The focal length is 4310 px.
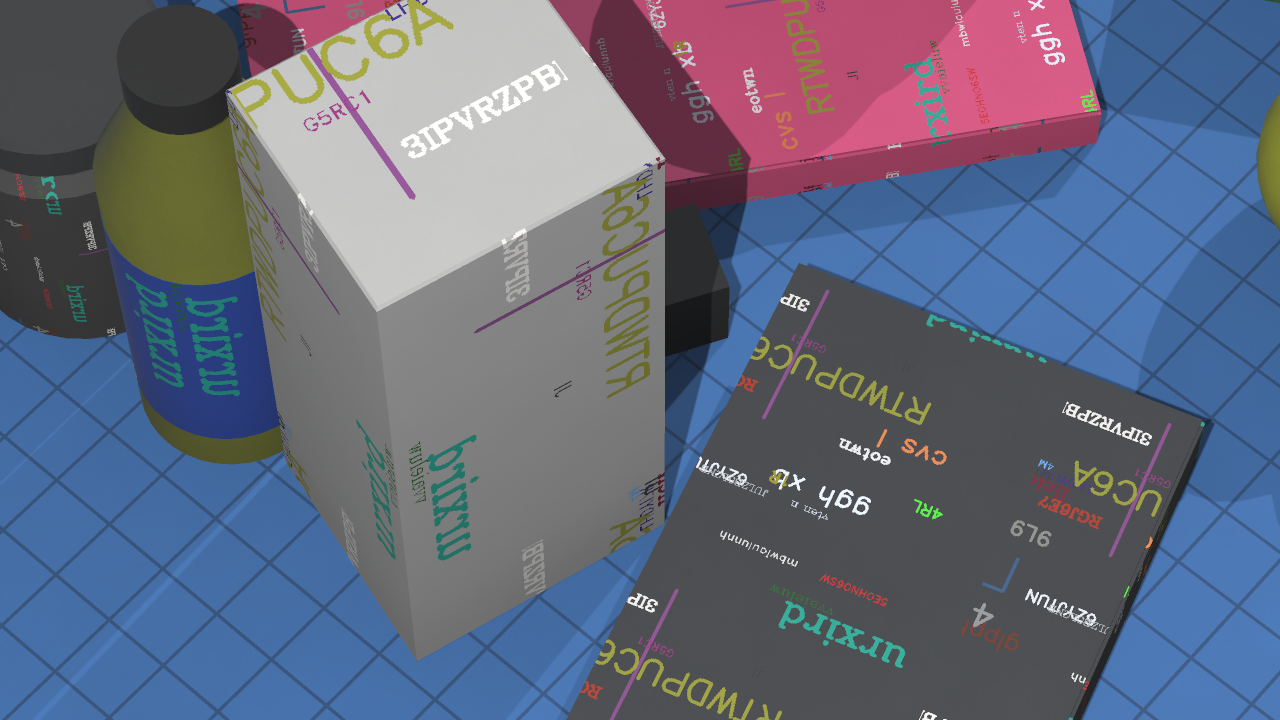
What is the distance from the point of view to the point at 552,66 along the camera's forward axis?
3.376ft

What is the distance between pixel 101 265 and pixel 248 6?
0.112 meters

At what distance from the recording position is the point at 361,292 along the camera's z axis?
1.001 meters

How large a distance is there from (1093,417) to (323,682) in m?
0.221

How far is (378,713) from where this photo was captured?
1.156m

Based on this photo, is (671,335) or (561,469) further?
(671,335)

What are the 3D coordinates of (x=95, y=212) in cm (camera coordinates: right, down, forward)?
(-14.5, -3.9, 115.0)

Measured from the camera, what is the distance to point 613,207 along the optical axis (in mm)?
1022

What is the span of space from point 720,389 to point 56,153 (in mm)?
201

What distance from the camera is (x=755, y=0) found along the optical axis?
4.094 ft

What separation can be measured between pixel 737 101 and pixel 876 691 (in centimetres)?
19.1

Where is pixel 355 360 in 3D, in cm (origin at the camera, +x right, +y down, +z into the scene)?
(-6.9, 0.0, 104.4)

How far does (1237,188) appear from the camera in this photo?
1.235 m

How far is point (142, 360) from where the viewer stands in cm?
116.1

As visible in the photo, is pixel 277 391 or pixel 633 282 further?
pixel 277 391

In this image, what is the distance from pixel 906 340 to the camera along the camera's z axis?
1185 mm

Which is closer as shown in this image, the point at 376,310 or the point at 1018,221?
the point at 376,310
